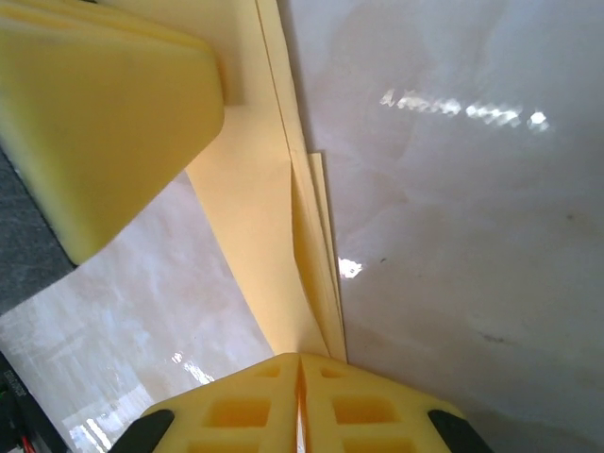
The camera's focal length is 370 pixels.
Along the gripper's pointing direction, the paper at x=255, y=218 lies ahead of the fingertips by 1.2 cm.
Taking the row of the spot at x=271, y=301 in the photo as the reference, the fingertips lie below it.
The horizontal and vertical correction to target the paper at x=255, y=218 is 1.2 cm left and 3.6 cm up.
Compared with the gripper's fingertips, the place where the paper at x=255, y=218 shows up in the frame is higher.
